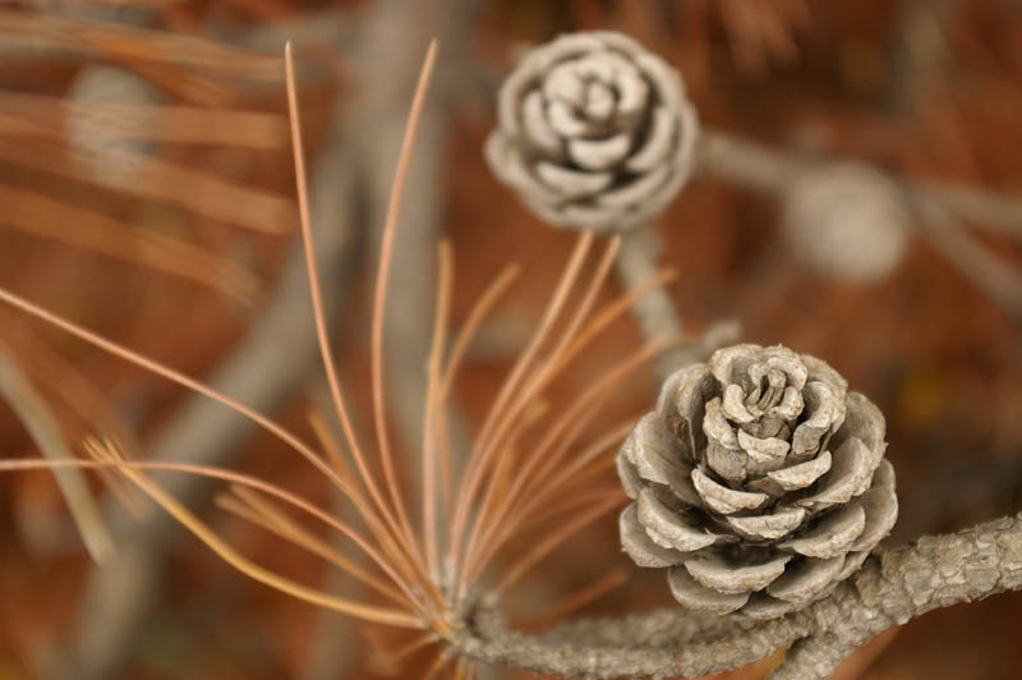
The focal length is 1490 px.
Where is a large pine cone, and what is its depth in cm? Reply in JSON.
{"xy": [755, 481], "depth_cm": 23.7}
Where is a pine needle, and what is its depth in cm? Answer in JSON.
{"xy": [251, 565], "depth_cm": 26.3}
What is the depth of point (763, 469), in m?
0.235
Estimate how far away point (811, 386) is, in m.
0.236
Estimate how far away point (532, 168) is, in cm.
29.6
